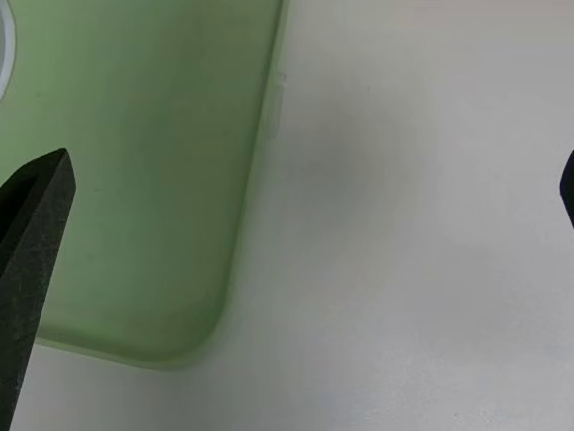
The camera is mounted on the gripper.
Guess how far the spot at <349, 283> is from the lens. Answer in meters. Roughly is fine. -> Estimated at 0.28 m.
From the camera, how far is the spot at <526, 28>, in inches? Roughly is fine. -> Roughly 11 in.
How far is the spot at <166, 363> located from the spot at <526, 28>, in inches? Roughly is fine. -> It's about 9 in.
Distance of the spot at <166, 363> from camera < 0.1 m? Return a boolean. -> false
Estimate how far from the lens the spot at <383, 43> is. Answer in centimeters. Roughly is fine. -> It's about 29 cm away.
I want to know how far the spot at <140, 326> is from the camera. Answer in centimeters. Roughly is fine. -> Depth: 29 cm.
